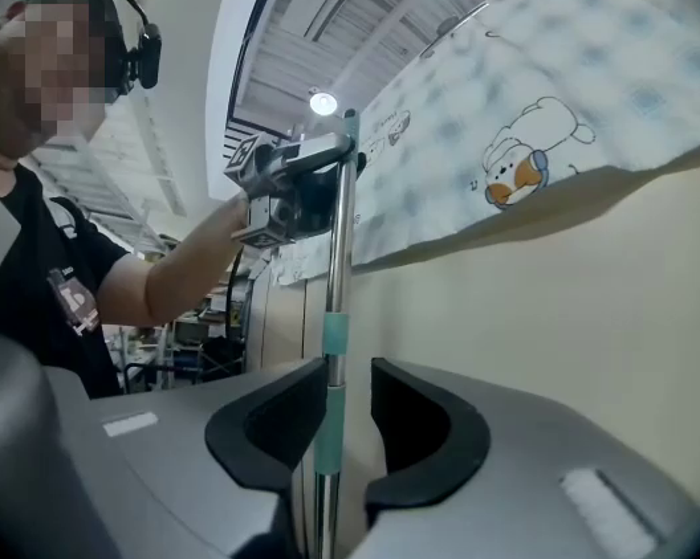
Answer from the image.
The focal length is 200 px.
Q: camera to the spot at pixel x=175, y=362 distance pls
Report lengths in m.
A: approximately 2.341 m
Q: How far does the spot at pixel x=381, y=138 lie from the point of view of this shot? Report lengths in m.
A: approximately 0.338 m
Q: How far off is the spot at pixel x=399, y=284 from the spot at pixel x=504, y=327? Report lengths in m.
A: approximately 0.148 m
Q: Okay, the spot at pixel x=399, y=284 versus the spot at pixel x=224, y=294: which one's closer to the camera?
A: the spot at pixel x=399, y=284
Q: How far back from the lens is the spot at pixel x=515, y=376? Report lengths in m.
A: approximately 0.141 m
Q: i need the depth for the spot at pixel x=504, y=327
Report lengths in m.
A: approximately 0.157 m
Q: Let me know the depth of the spot at pixel x=420, y=231. Report lengths in m.
A: approximately 0.235 m
